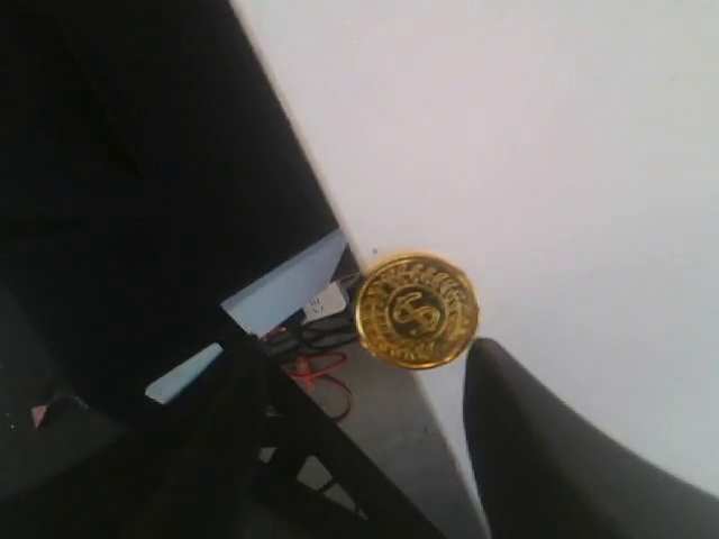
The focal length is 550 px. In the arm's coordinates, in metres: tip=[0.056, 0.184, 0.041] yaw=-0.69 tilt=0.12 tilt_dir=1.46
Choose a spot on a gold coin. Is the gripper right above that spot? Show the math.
Gold coin: at (416, 311)
Going straight down, the gripper lands at: (369, 340)
Offset right in the image ≈ 0.011 m
Offset up in the image ≈ 0.008 m
Image right, in the arm's axes = (cos(yaw), sin(yaw)) = (cos(-0.69), sin(-0.69)) = (0.771, -0.637)
Image up, in the arm's axes = (-sin(yaw), cos(yaw)) = (0.637, 0.771)
Move = offset right · image right + offset up · image up = 0.011 · (0.771, -0.637) + 0.008 · (0.637, 0.771) = (0.014, -0.001) m
New position = tip + move = (0.056, 0.184) + (0.014, -0.001) = (0.070, 0.183) m
Distance to move = √(0.014² + (-0.001)²) = 0.014 m
Lined up (within 0.02 m)? 0.014 < 0.02, so yes
